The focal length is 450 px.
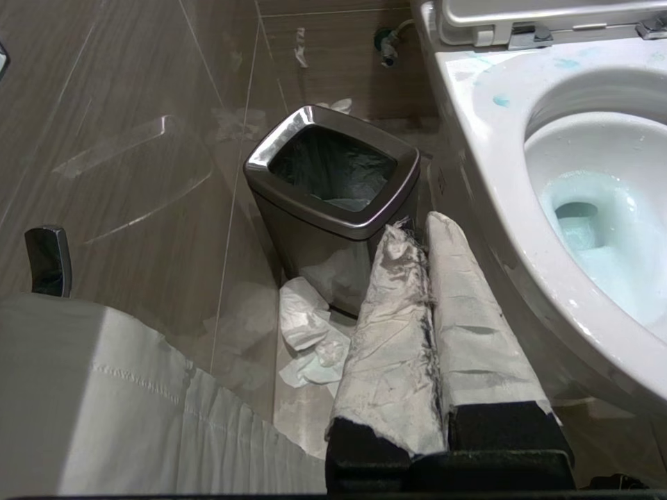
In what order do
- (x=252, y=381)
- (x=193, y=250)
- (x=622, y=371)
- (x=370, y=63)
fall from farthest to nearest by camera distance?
(x=370, y=63), (x=252, y=381), (x=193, y=250), (x=622, y=371)

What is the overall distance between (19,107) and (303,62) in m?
0.840

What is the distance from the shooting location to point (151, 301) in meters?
0.385

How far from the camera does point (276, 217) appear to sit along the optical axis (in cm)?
68.7

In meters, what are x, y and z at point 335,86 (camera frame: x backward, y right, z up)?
(-1.067, 0.007, 0.381)

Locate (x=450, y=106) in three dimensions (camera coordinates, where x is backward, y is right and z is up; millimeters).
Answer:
(-532, 140, 171)

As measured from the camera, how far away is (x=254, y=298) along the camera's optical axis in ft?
2.309

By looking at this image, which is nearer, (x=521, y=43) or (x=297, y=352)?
(x=521, y=43)

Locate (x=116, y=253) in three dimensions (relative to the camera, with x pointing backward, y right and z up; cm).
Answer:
(-34.0, -15.3, -0.2)

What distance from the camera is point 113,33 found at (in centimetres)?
37.3

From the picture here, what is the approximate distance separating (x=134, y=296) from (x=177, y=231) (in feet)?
0.351

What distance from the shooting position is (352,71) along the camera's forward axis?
1.028 metres

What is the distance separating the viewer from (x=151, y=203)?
0.406 m

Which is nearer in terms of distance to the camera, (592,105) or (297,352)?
(592,105)

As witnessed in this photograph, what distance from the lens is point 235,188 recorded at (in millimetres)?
673

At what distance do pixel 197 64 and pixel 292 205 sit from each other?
20.4 cm

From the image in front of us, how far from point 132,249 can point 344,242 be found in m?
0.311

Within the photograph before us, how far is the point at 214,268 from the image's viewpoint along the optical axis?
0.544m

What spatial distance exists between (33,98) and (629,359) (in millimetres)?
439

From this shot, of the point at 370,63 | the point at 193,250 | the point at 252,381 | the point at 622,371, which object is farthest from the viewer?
the point at 370,63

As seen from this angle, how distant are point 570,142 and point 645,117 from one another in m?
0.101

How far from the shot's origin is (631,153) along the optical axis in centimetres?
56.4

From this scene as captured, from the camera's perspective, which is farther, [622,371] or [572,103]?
[572,103]
